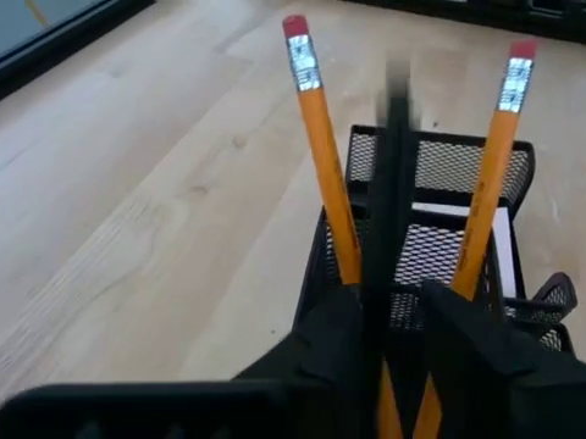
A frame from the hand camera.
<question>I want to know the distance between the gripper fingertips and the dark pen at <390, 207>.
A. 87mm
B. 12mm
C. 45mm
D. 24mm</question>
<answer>D.</answer>
